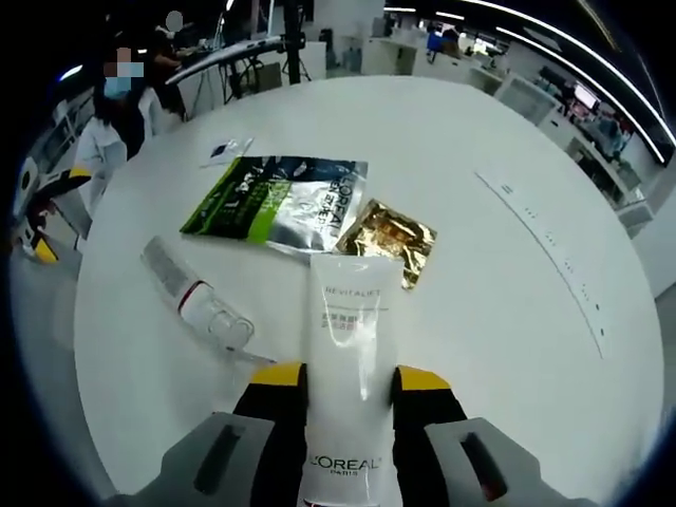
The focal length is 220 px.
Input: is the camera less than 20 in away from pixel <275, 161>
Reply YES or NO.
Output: YES
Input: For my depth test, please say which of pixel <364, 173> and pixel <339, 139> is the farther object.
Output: pixel <339, 139>
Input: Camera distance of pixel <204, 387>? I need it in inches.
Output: 4.4 in
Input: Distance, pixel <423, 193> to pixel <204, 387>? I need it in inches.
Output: 9.8 in
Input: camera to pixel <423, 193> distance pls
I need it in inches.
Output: 8.1 in
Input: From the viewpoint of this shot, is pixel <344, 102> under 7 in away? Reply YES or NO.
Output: NO
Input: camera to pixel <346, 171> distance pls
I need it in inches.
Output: 8.1 in
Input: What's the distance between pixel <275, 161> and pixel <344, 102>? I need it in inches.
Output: 8.4 in
